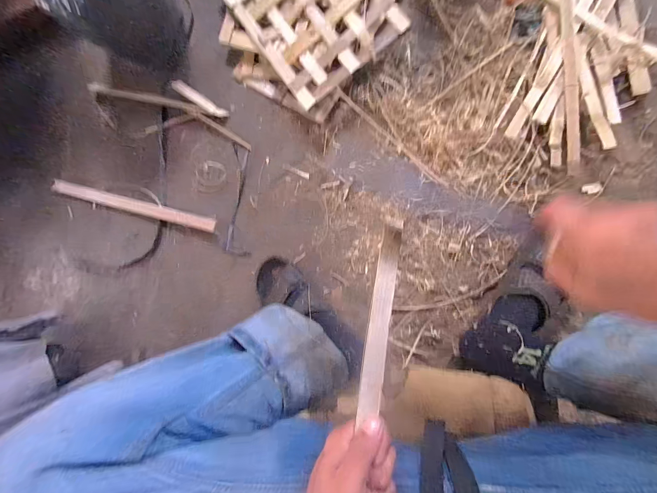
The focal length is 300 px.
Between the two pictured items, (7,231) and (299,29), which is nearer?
(299,29)

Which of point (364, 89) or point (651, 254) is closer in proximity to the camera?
point (651, 254)

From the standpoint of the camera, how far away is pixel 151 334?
649mm

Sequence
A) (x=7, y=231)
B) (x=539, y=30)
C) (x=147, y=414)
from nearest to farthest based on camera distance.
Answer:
(x=147, y=414) < (x=539, y=30) < (x=7, y=231)

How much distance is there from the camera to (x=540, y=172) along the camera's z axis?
523 mm

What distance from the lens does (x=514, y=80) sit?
0.516m

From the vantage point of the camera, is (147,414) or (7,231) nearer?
(147,414)

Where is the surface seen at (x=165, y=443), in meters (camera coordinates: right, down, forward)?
(-0.144, 0.174, 0.264)

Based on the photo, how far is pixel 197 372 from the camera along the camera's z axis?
342mm

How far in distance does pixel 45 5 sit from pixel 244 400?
676mm

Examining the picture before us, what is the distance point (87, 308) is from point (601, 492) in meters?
0.903

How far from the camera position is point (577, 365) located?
35.4 cm

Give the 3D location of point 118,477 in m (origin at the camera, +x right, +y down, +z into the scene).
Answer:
(-0.168, 0.185, 0.239)

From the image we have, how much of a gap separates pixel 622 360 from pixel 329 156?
0.511 metres

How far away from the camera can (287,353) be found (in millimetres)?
414

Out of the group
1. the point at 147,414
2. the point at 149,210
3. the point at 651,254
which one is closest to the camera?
the point at 651,254

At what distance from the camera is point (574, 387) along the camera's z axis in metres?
0.357

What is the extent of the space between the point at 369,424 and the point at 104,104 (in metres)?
0.797

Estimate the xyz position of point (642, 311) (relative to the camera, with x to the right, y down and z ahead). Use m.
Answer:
(0.214, 0.044, 0.203)

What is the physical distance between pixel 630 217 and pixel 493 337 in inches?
12.13

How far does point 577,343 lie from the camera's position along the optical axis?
36.5 centimetres

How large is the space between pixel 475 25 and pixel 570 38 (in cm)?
14.8

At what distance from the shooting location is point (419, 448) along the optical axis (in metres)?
0.342
